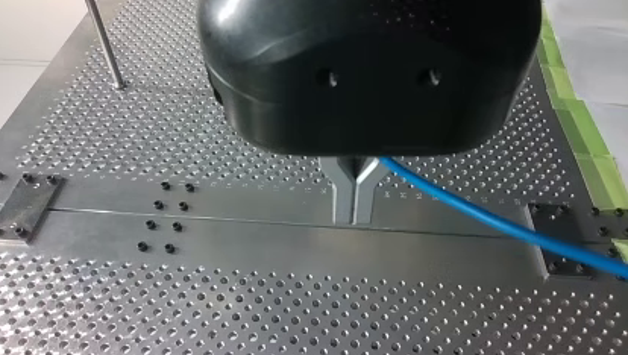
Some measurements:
need distance the surface at (x=562, y=44) to the surface at (x=69, y=238)
Report lengths in millimeters.

824 millimetres

Is the surface at (x=69, y=238) nearer to the point the photo was taken from than the surface at (x=32, y=79)? Return a boolean.

true

Is the surface at (x=29, y=222) at less than 1000 millimetres from the camera? Return a boolean.

true

